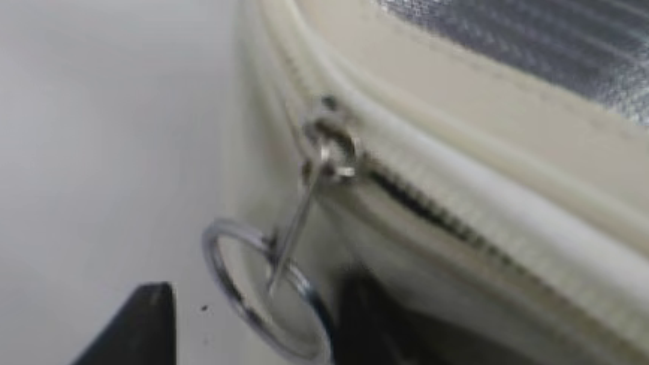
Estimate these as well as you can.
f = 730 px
Which way, left or right, should the zipper at (x=477, y=214) be dragged across the image to reach the slider at (x=328, y=154)?

left

Which vertical image direction gets the gripper lined up with the zipper at (x=477, y=214)?

up

